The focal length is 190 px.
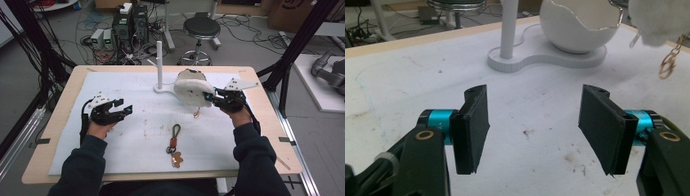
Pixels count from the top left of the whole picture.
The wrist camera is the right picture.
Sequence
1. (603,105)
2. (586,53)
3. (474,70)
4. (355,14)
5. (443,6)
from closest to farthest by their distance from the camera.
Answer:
1. (603,105)
2. (474,70)
3. (586,53)
4. (443,6)
5. (355,14)

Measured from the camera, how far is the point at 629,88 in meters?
0.31

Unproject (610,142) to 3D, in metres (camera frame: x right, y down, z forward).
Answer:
(0.039, 0.018, 0.081)

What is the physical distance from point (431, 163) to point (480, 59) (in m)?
0.28

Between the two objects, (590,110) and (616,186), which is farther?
(616,186)

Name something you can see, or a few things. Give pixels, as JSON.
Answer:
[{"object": "white egg-shaped bowl", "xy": [580, 21]}]

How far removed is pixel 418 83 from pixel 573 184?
0.22m

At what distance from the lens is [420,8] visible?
6.867 ft

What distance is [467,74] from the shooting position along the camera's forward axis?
283 mm

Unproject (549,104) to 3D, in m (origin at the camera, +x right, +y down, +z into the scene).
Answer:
(0.043, 0.009, 0.254)

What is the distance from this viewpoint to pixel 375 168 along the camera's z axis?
6.2 centimetres

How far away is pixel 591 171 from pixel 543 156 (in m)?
0.05

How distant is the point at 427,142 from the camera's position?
0.212 ft

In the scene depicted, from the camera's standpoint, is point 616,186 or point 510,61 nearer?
point 616,186

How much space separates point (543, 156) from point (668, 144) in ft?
0.45

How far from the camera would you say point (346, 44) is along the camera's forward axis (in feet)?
4.14

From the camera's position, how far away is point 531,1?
255.8 centimetres

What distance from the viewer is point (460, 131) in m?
0.08
